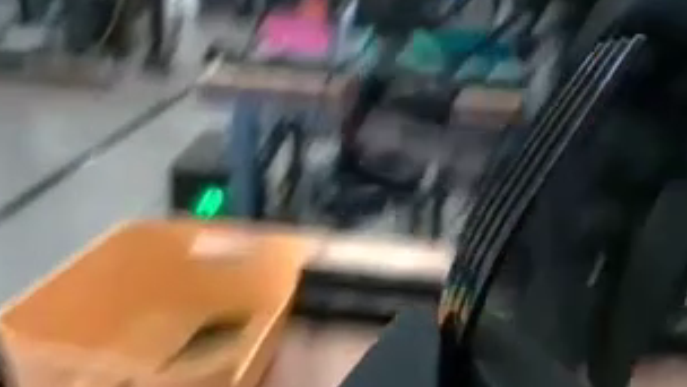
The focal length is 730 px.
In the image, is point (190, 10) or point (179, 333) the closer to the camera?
point (179, 333)

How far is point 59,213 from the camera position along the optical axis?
2.992 m

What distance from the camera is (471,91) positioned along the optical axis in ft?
5.374

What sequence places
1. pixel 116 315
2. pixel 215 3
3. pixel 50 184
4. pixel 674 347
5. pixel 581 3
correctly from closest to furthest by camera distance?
pixel 581 3
pixel 116 315
pixel 674 347
pixel 50 184
pixel 215 3

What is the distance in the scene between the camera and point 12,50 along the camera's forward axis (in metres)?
5.292

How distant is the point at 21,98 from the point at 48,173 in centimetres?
144.9

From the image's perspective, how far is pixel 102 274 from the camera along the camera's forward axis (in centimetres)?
51.8

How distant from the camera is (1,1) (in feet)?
17.216

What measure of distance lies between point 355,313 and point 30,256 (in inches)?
90.65

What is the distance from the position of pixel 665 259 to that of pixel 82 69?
5.375 metres

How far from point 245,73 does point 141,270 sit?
1151mm

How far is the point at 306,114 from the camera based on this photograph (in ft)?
5.226

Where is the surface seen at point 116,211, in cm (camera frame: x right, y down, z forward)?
(-92.8, 7.6, 305.6)

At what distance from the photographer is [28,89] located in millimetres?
4813

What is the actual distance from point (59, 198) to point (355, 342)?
2.838 m

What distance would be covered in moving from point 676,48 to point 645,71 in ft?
0.044

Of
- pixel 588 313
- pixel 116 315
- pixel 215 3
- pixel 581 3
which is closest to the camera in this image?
pixel 588 313

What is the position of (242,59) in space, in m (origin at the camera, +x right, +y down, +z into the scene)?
(-0.236, -0.316, 1.765)

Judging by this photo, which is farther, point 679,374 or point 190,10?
point 190,10

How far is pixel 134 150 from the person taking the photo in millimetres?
3816

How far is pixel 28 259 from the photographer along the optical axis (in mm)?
2599

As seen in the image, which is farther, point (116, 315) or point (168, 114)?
point (168, 114)

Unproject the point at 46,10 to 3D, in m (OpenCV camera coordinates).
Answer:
(-2.056, -1.269, 5.208)
